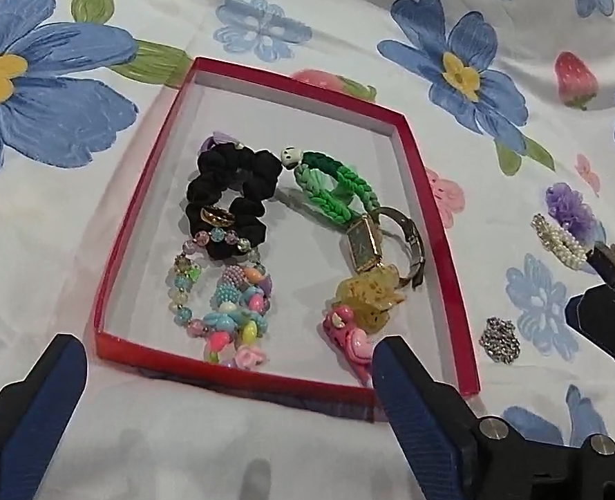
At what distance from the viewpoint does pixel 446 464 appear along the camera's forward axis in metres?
0.08

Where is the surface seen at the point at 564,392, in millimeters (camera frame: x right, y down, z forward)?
(210, 113, 283)

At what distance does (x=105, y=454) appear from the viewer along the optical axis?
0.13m

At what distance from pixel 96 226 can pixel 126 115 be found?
0.364 ft

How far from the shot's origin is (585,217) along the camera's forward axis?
474 mm

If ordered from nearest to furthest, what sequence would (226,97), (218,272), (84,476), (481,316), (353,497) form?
(84,476) < (353,497) < (218,272) < (481,316) < (226,97)

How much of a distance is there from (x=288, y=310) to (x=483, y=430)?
178 millimetres

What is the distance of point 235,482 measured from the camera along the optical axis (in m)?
0.15

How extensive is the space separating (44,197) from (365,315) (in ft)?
0.68

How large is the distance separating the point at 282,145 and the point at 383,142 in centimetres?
11.6

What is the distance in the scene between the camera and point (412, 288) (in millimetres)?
297

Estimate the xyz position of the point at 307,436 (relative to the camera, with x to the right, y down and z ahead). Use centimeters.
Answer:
(0.3, 8.2, 17.6)

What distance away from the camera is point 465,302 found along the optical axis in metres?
0.32

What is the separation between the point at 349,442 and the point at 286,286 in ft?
0.35

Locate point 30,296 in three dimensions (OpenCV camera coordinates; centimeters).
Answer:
(-13.6, 2.5, 17.8)

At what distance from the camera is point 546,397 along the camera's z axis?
26.9 centimetres

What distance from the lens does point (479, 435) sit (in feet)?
0.26

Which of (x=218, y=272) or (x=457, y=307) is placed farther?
(x=457, y=307)

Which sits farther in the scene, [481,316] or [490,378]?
[481,316]

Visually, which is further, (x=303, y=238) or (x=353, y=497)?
(x=303, y=238)

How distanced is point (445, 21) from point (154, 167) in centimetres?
52.3

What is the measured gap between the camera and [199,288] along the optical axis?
0.23 meters

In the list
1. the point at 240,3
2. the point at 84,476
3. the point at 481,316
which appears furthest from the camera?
the point at 240,3
